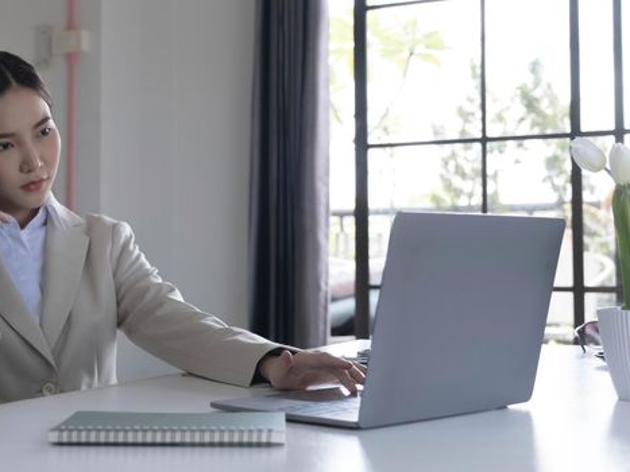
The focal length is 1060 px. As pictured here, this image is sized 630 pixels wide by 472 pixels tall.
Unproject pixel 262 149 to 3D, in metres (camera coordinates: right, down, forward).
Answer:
(-0.21, -0.35, 4.24)

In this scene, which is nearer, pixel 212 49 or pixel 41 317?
pixel 41 317

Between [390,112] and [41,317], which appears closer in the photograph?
[41,317]

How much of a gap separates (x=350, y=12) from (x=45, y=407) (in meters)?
3.36

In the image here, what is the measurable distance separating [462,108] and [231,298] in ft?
3.98

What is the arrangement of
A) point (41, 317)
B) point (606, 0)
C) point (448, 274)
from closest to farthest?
point (448, 274) < point (41, 317) < point (606, 0)

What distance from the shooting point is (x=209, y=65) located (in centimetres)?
442

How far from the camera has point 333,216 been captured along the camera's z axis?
4456 millimetres

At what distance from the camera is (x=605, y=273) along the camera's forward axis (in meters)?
3.99

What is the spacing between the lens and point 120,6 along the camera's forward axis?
4.30 meters

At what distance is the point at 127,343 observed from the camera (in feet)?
14.1

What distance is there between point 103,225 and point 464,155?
7.96 feet

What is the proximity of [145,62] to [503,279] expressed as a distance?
331 cm

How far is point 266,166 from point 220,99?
0.39 meters

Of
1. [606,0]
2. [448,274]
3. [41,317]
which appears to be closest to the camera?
[448,274]

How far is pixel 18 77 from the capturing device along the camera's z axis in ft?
6.26

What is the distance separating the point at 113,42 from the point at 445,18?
1.34 m

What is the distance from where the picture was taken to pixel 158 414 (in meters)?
1.13

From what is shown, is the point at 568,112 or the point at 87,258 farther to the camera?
the point at 568,112

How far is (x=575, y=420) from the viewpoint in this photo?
4.20ft

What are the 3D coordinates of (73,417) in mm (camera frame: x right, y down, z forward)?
(-253, 191, 1103)

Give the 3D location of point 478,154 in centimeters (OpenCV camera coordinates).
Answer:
(64, -32, 418)

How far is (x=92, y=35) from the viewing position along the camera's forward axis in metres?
4.22
